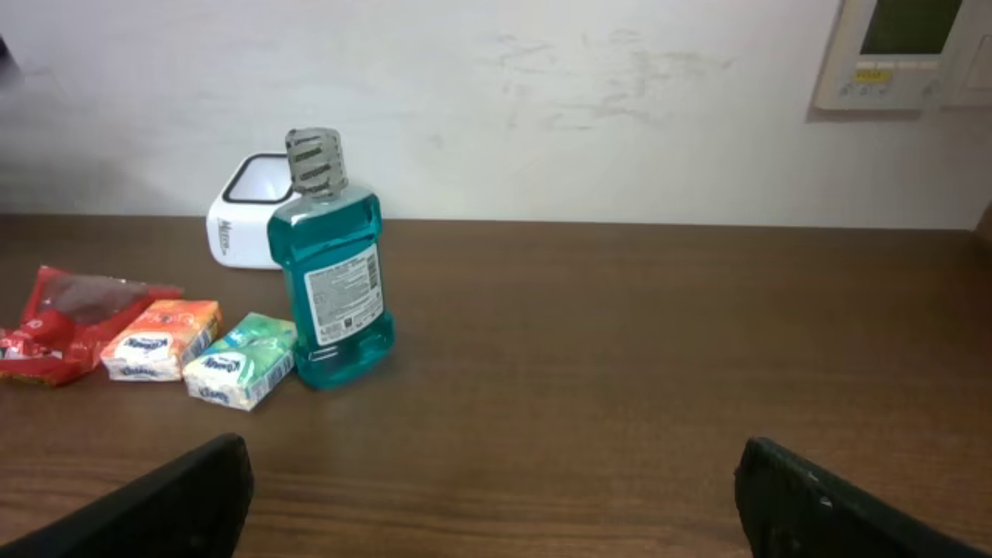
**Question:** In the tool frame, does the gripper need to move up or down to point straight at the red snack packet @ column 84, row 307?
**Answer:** down

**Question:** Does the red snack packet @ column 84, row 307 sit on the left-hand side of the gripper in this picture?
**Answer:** yes

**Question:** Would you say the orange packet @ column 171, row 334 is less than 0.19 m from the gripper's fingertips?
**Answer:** no

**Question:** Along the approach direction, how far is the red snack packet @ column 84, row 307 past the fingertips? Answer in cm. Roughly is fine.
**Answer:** 27

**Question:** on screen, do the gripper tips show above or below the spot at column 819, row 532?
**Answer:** above

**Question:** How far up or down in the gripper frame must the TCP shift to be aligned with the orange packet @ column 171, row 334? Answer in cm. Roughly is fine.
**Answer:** 12 down

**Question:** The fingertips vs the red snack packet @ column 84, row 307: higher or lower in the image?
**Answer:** lower

